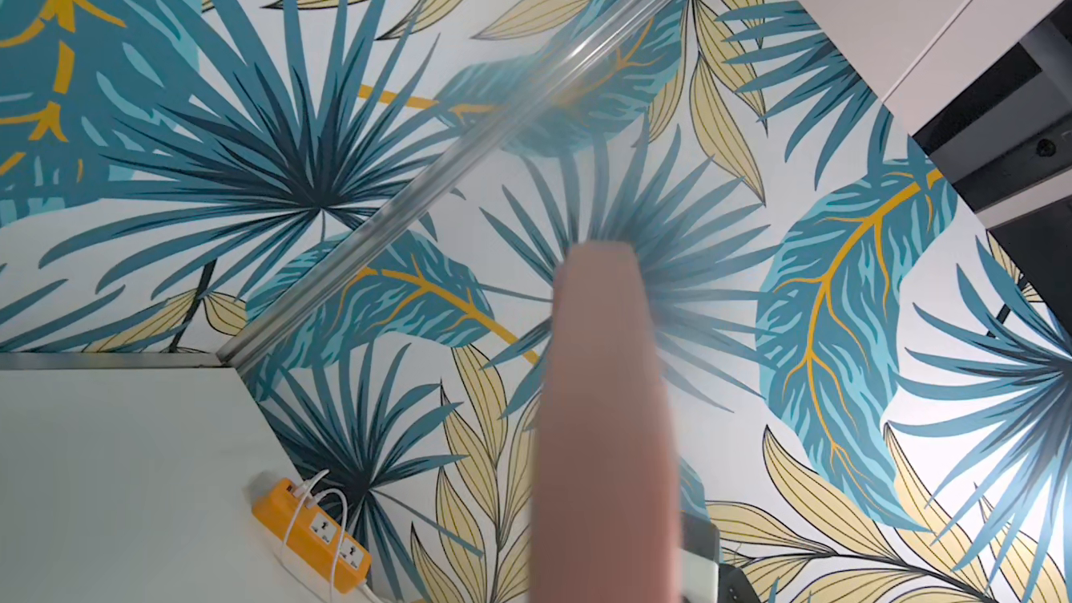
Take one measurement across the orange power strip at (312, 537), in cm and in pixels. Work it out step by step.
Real span ≈ 15.9 cm
Edges: (266, 495), (361, 582)
Span in the image = √((361 − 266)² + (582 − 495)²) = 129 px
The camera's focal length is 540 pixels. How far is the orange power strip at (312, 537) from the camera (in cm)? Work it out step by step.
Depth = focal length × real span / span in the image = 540 × 15.9 / 129 = 66.6 cm
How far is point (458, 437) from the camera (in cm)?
79.3
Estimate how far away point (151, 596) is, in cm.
50.3
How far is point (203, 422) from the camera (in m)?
0.684
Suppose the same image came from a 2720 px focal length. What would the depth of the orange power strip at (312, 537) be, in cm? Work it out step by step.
Depth = focal length × real span / span in the image = 2720 × 15.9 / 129 = 335.3 cm
